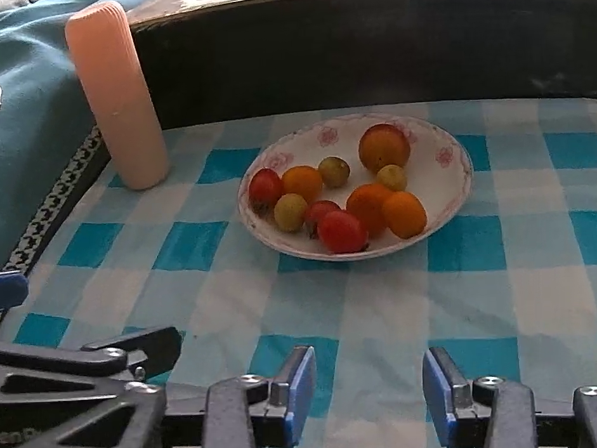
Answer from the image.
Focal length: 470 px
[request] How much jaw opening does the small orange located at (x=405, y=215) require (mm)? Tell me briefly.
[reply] Around 26 millimetres, I'd say.
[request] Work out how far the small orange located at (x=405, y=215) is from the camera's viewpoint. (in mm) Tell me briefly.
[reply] About 305 millimetres.
